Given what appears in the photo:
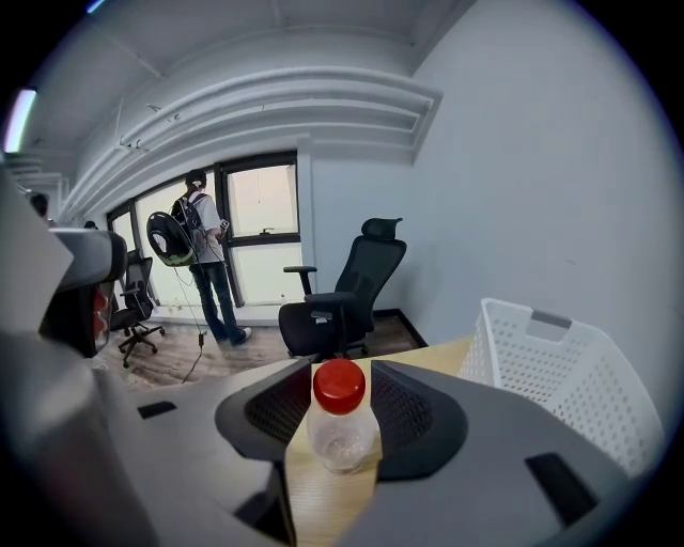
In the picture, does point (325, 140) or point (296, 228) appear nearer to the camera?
point (325, 140)

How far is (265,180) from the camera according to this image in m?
1.454

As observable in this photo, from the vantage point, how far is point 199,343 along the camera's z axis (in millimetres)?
1295

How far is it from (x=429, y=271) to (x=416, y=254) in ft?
0.802

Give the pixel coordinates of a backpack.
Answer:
(170, 239)

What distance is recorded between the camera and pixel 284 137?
43.29 inches

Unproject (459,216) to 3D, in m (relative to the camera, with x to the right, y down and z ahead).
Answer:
(0.734, -0.396, 0.832)

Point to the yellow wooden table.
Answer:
(320,502)

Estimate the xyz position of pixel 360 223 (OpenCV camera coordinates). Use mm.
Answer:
(190, -518, 1432)

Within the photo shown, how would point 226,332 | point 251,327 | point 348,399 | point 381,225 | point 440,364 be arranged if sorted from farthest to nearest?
point 251,327 → point 226,332 → point 381,225 → point 440,364 → point 348,399

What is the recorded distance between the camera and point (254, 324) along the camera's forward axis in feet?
5.377

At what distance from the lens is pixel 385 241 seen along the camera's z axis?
100.3cm

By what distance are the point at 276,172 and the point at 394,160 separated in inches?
46.35

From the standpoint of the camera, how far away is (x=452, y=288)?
942 millimetres

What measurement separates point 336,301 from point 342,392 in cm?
62.0

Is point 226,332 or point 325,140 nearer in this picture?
point 325,140

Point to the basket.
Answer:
(556,374)

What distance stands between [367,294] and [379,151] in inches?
50.62

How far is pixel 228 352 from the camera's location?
128.3cm

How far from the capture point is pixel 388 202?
137.8cm

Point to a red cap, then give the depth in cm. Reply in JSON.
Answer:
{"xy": [339, 387], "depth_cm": 8.3}
